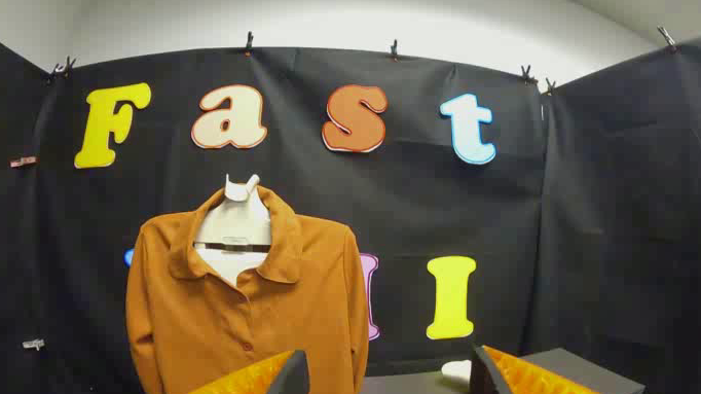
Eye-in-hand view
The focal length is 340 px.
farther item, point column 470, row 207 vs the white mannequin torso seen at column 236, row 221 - point column 470, row 207
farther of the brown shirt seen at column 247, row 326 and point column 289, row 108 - point column 289, row 108
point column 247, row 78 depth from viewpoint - 40 inches
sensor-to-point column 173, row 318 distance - 19 inches
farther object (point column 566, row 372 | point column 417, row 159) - point column 417, row 159
